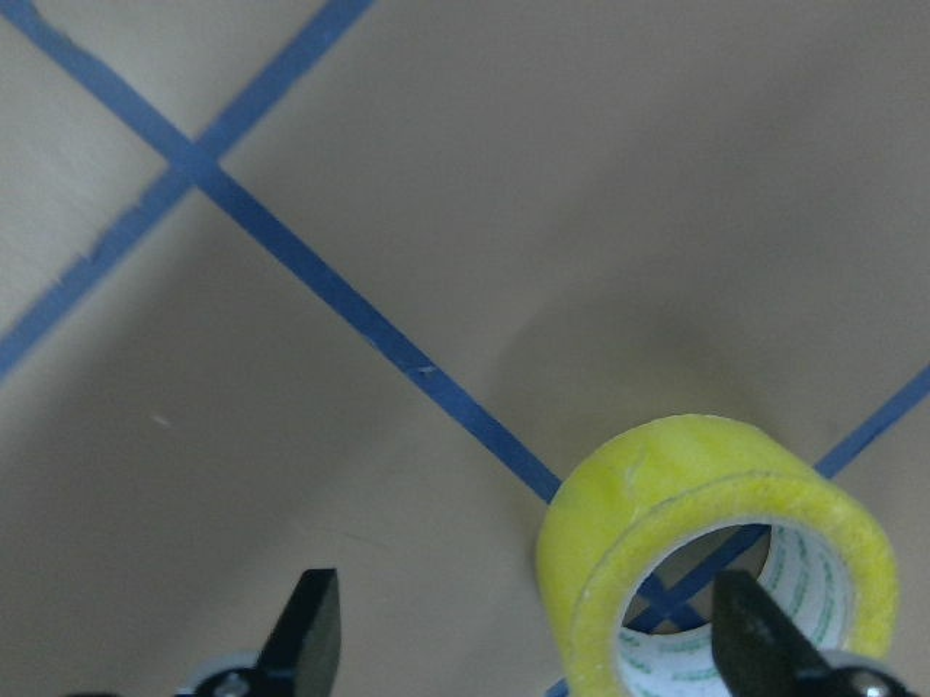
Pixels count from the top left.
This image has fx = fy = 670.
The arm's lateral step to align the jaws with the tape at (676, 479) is 52 mm right.
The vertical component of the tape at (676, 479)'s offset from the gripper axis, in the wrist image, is 11 mm up.
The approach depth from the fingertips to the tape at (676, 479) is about 53 mm.
